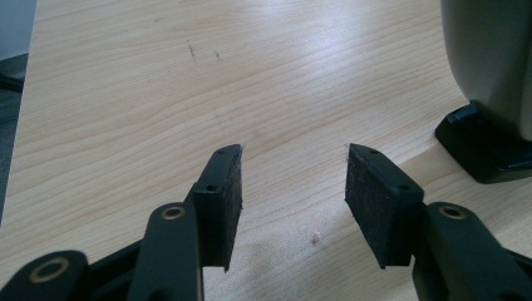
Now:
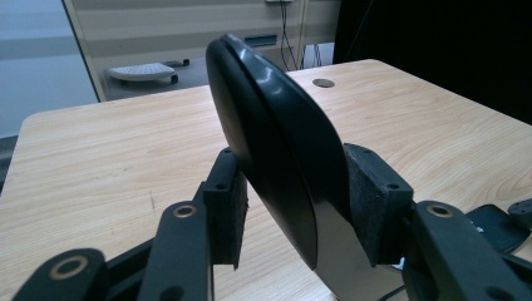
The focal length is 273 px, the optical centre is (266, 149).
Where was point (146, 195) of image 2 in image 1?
[183, 43]
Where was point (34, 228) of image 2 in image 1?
[66, 80]
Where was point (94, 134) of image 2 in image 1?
out of view
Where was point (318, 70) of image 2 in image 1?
out of view
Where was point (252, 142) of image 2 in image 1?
moved
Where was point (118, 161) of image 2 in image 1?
[147, 13]
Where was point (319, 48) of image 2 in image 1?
out of view
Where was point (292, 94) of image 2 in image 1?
moved
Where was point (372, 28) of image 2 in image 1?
out of view
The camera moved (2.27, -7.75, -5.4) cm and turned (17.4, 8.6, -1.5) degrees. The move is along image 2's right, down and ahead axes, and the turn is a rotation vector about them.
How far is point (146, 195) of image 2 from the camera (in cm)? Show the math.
Match in image 1: (183, 43)
Lens distortion: small
Corrected for the turn = (183, 43) rotated by (-17.4, -8.6, 1.5) degrees = (145, 125)
Shift in y = 125 - 195 = -70 px
Pixels from centre = 125 - 149 = -24 px
Depth = (focal length × move down - pixels from centre × move ahead) / shift = (273 × (-7.75) - (-24) × (-5.4)) / (-70) = (-2115.75 - 129.6) / (-70) = -2245.35 / (-70) = 32.1 cm
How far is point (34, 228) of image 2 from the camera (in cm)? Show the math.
Match in image 1: (66, 80)
Lens distortion: small
Corrected for the turn = (66, 80) rotated by (-17.4, -8.6, 1.5) degrees = (5, 155)
Shift in y = 155 - 228 = -73 px
Pixels from centre = 155 - 149 = 6 px
Depth = (focal length × move down - pixels from centre × move ahead) / shift = (273 × (-7.75) - 6 × (-5.4)) / (-73) = (-2115.75 - (-32.4)) / (-73) = -2083.35 / (-73) = 28.5 cm
